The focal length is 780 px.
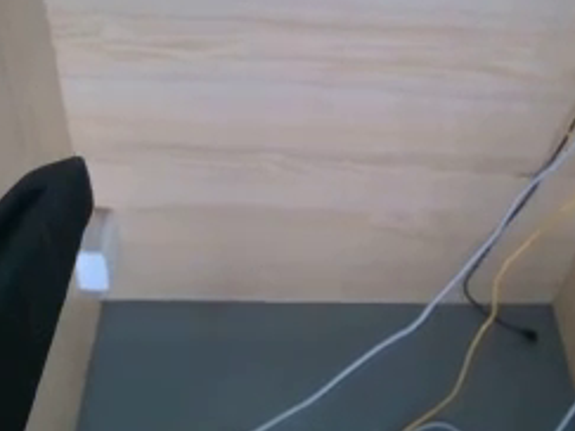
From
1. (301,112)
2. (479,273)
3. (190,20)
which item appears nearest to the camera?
(190,20)

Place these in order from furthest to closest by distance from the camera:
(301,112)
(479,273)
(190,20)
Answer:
(479,273) > (301,112) > (190,20)

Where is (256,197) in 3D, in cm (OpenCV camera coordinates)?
(-3.8, -2.0, 109.7)

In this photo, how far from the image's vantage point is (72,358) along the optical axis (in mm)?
1080

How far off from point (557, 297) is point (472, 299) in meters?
0.14

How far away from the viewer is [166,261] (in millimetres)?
1180

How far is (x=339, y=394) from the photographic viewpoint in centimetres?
115.5

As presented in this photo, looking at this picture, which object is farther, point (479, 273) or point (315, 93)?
point (479, 273)

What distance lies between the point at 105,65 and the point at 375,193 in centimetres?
39.0

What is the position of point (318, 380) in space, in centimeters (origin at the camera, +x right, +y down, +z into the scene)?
(4.8, 24.3, 116.8)

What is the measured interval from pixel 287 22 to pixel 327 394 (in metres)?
0.54

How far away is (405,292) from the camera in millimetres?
1249

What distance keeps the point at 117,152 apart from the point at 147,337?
0.31m

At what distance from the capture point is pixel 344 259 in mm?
1189

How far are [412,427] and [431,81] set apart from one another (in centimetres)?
48.6

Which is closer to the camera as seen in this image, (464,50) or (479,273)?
(464,50)

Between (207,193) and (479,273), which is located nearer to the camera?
(207,193)

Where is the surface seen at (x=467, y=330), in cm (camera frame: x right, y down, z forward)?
(28.1, 18.2, 122.8)

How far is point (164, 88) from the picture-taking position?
3.172 ft

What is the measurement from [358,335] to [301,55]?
0.47 meters

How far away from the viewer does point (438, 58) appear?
3.105ft

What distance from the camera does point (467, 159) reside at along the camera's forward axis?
1.06 meters

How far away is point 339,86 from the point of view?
97.2 centimetres
